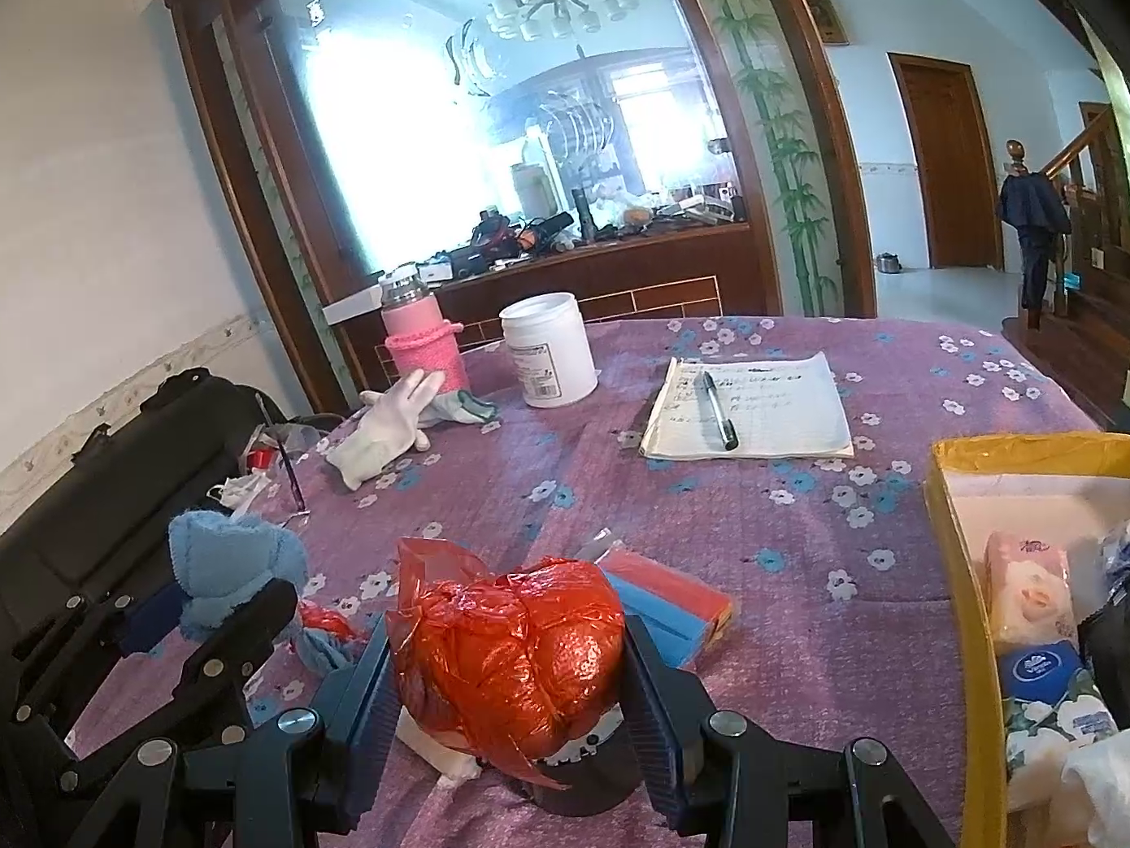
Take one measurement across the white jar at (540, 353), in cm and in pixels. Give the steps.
Real size ≈ 8.1 cm
Endpoints: (513, 360), (587, 341)
Apparent size = √((587 - 513)² + (360 - 341)²) = 76 px
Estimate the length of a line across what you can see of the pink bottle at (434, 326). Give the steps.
Real size ≈ 9.0 cm
Endpoints: (387, 332), (461, 324)
Apparent size = √((461 - 387)² + (332 - 324)²) = 74 px
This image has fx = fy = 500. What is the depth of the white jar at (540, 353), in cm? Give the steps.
Distance = focal length · real size / apparent size = 500 · 8.1 / 76 = 53.3 cm
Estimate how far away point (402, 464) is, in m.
0.523
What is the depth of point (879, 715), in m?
0.155
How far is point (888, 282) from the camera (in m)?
2.753
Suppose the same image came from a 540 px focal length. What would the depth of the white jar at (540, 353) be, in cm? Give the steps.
Distance = focal length · real size / apparent size = 540 · 8.1 / 76 = 57.6 cm
